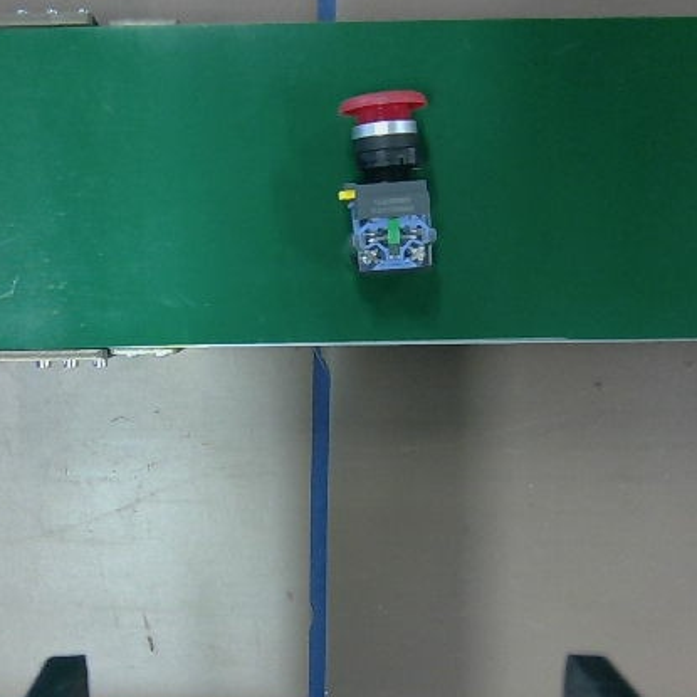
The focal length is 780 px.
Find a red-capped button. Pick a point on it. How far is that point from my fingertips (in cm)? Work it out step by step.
Where the fingertips would meet: at (333, 670), depth ≈ 16.0 cm
Red-capped button: at (375, 106), depth ≈ 36.3 cm
Forward = object depth - fingertip depth = 36.3 - 16.0 = 20.3 cm
Right of the fingertips ≈ 3.5 cm
Down from the fingertips ≈ -19.0 cm
Distance = sqrt(forward^2 + right^2 + down^2) = sqrt(20.3^2 + 3.5^2 + (-19.0)^2) = 28.0 cm
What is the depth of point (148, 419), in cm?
46.0
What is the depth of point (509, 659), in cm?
47.9
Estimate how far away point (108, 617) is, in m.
0.477
